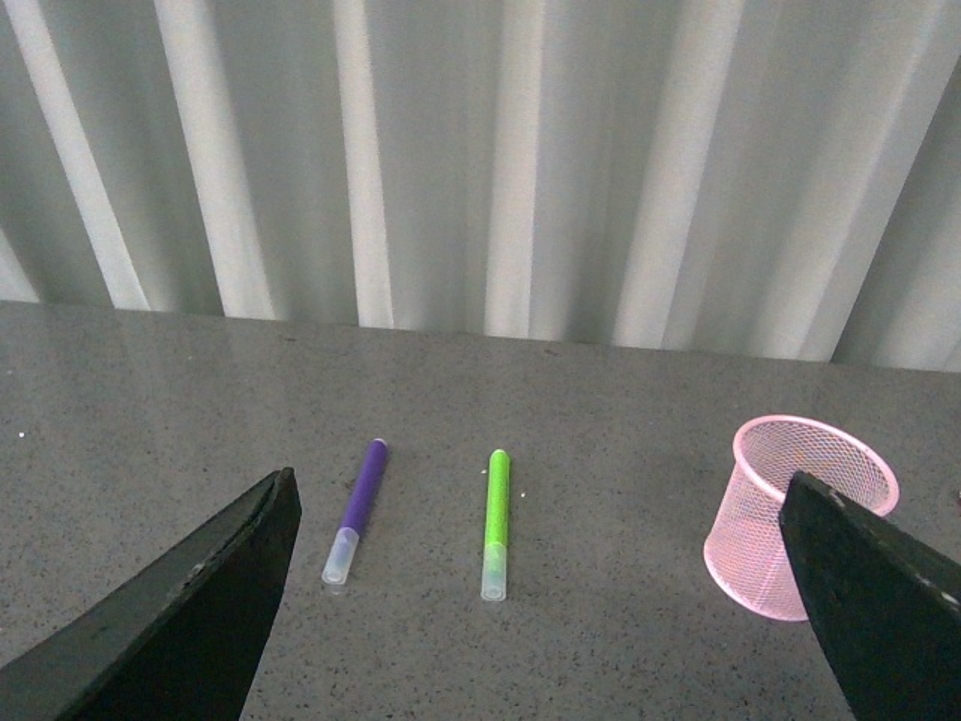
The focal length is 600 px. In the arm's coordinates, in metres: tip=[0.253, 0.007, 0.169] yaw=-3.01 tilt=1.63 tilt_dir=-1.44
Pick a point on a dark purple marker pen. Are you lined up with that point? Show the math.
Dark purple marker pen: pixel (371, 472)
Where the gripper would land if it went straight down: below the image
Gap right in the image ≈ -0.084 m
Gap up in the image ≈ 0.297 m
Image right, in the arm's axes = (cos(yaw), sin(yaw)) = (cos(-3.01), sin(-3.01)) = (-0.991, -0.131)
Image up, in the arm's axes = (-sin(yaw), cos(yaw)) = (0.131, -0.991)
Move = gap right × image right + gap up × image up = -0.084 × (-0.991, -0.131) + 0.297 × (0.131, -0.991) = (0.122, -0.283) m
New position = tip + move = (0.253, 0.007) + (0.122, -0.283) = (0.375, -0.276) m
Length of the move = √(0.122² + (-0.283)²) = 0.308 m
Lined up (within 0.02 m)? 0.308 ≥ 0.02, so no
